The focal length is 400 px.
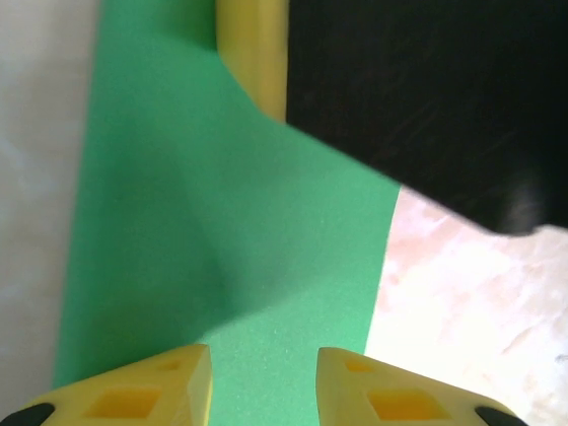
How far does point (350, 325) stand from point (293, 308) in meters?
0.024

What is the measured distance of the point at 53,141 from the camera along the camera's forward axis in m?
0.075

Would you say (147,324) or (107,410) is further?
(147,324)

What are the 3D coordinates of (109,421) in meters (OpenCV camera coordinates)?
(-0.027, 0.032, 0.058)

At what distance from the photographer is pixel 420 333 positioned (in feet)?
0.478

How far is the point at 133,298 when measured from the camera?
0.291 feet

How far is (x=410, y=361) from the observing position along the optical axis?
0.479ft

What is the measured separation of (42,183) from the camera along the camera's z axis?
0.248 feet

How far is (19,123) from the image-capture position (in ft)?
0.236

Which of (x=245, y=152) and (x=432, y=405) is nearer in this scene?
(x=432, y=405)

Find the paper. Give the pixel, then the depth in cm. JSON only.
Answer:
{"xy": [227, 246], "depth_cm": 9.9}

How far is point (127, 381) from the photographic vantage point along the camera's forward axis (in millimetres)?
71

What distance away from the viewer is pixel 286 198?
10.6 cm

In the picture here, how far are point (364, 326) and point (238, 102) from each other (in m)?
0.081

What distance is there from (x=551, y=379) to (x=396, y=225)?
153 mm

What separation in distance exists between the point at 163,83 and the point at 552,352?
0.222 metres

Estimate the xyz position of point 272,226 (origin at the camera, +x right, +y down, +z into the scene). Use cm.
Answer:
(-0.3, 0.4, 10.5)

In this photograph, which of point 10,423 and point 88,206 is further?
point 88,206
